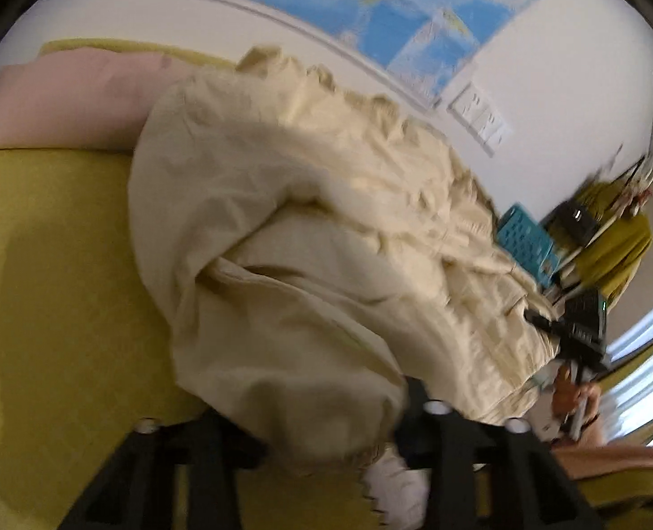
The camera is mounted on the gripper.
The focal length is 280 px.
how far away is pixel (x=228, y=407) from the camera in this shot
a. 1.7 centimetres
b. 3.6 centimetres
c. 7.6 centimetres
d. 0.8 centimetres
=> c.
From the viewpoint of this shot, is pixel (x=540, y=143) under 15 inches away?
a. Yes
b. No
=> b.
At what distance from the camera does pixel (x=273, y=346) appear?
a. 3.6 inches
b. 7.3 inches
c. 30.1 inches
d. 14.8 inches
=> a.
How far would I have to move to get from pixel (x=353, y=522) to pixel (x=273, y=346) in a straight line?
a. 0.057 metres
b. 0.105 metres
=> b.
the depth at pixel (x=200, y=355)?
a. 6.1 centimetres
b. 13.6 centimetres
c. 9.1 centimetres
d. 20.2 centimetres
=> c.
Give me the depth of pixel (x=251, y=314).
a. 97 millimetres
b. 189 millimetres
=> a.
